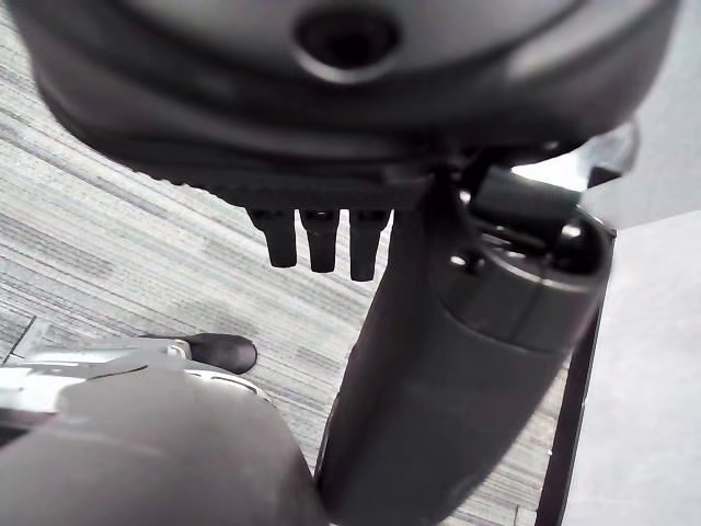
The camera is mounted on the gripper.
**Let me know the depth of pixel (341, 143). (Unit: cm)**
4.8

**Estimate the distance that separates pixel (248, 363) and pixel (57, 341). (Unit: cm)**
29.1

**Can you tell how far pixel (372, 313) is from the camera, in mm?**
65

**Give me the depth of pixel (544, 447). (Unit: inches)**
29.0

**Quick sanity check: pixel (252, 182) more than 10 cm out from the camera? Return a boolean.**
False

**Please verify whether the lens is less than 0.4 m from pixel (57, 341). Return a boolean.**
False

